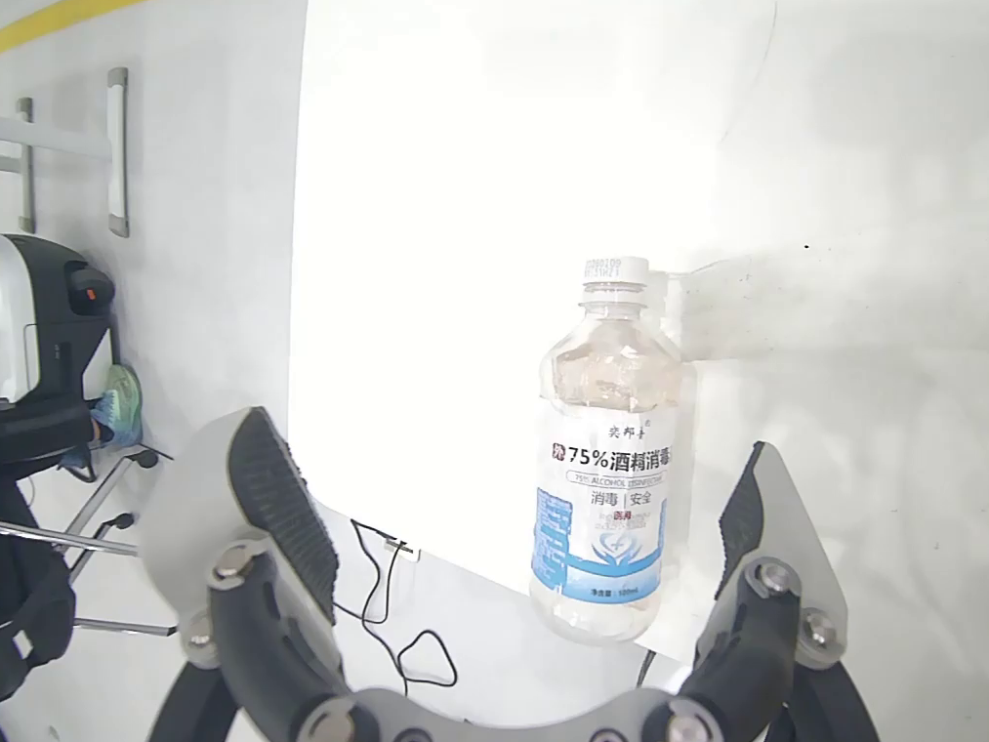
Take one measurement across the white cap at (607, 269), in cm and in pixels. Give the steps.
Actual span ≈ 2.6 cm
Endpoints: (585, 269), (647, 271)
Apparent span = sqrt((647 - 585)^2 + (271 - 269)^2) = 62 px
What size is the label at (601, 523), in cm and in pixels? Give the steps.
Actual span ≈ 8.9 cm
Endpoints: (597, 602), (608, 409)
Apparent span = sqrt((608 - 597)^2 + (602 - 409)^2) = 193 px
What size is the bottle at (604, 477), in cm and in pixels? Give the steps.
Actual span ≈ 17.4 cm
Endpoints: (596, 643), (616, 257)
Apparent span = sqrt((616 - 596)^2 + (643 - 257)^2) = 387 px
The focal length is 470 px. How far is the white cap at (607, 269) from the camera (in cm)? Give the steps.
Depth = focal length * actual span / apparent span = 470 * 2.6 / 62 = 19.7 cm
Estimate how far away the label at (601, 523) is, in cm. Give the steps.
Depth = focal length * actual span / apparent span = 470 * 8.9 / 193 = 21.7 cm
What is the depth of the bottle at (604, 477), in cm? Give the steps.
Depth = focal length * actual span / apparent span = 470 * 17.4 / 387 = 21.1 cm
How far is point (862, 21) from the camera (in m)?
0.178
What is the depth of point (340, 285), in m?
0.319
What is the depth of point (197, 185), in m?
1.211
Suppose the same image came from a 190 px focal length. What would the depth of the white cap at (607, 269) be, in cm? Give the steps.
Depth = focal length * actual span / apparent span = 190 * 2.6 / 62 = 8.0 cm
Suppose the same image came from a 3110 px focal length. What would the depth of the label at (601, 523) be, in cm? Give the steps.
Depth = focal length * actual span / apparent span = 3110 * 8.9 / 193 = 143.4 cm
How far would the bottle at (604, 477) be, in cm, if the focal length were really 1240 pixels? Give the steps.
Depth = focal length * actual span / apparent span = 1240 * 17.4 / 387 = 55.8 cm
